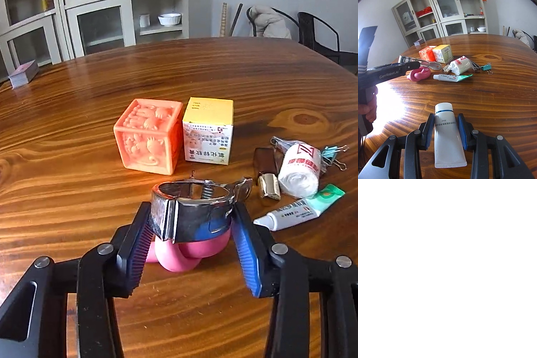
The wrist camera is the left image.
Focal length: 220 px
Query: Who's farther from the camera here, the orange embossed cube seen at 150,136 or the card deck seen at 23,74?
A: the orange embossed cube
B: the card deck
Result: B
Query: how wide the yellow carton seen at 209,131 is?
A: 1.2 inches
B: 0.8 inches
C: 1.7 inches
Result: C
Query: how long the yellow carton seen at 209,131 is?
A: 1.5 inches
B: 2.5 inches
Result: B
